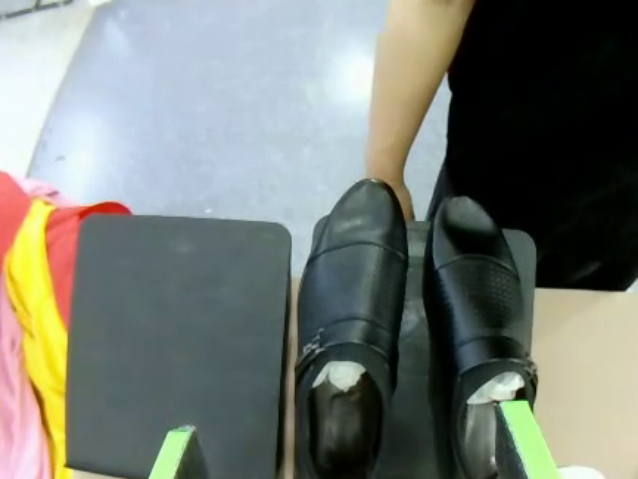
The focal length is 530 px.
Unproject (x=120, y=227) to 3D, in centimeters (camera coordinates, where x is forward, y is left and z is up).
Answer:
(49.4, 19.2, 1.3)

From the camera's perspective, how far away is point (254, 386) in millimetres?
463

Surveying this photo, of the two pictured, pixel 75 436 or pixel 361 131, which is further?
pixel 361 131

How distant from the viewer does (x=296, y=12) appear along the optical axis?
205.9 centimetres

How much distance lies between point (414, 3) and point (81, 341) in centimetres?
44.8

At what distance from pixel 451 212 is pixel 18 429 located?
921mm

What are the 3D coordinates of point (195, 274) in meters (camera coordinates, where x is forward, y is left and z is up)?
(0.482, 0.114, -0.032)

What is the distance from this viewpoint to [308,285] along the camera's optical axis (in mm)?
450

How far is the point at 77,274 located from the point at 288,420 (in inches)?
10.10

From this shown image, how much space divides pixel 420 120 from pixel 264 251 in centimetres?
24.5

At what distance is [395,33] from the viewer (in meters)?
0.500

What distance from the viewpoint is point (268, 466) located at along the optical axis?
45.0cm

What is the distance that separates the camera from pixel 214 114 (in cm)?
183.6

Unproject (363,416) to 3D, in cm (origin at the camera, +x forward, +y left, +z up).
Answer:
(41.1, -3.5, -14.1)

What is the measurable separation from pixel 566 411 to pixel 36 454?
0.937m

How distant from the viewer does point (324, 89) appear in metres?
1.865

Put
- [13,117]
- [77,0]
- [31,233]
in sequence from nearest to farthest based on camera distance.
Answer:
[31,233]
[13,117]
[77,0]

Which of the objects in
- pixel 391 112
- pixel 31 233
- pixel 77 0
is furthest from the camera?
pixel 77 0

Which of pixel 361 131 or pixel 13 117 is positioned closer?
pixel 361 131

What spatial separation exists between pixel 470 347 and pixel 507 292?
0.065 meters

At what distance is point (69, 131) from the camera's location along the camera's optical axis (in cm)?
184.6

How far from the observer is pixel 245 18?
80.95 inches

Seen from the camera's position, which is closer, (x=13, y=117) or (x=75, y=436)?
(x=75, y=436)
